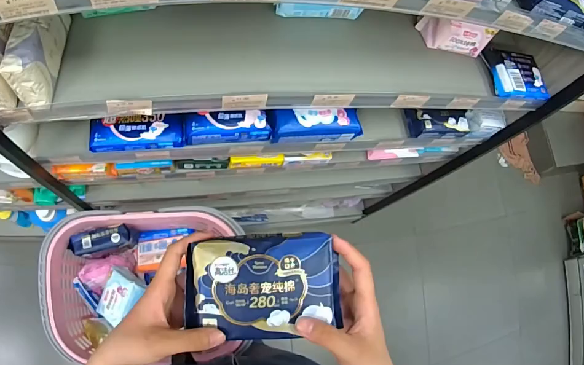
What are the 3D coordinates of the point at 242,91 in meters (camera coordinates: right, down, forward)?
(-0.059, -0.110, 0.445)

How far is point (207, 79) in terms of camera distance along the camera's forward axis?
1.455 feet

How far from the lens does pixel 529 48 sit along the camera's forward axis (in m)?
0.597

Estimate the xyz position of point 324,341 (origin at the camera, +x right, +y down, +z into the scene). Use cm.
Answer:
(3.0, 13.7, 30.6)

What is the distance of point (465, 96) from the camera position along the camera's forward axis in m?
0.532

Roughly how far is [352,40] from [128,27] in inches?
12.51

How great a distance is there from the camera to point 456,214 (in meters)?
1.609

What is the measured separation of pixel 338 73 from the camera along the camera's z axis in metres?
0.501

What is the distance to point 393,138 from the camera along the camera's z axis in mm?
690

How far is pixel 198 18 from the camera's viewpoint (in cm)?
47.6

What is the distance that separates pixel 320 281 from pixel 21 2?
34.9 cm

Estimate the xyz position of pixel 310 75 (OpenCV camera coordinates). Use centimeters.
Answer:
(2.7, -14.1, 48.8)

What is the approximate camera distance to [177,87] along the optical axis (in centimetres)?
43.1

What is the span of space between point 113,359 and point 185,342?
3.04 inches

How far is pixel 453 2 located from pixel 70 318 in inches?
32.26

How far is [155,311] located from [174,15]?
1.273 ft

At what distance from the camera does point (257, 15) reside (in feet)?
1.641

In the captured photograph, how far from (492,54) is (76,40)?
25.75 inches
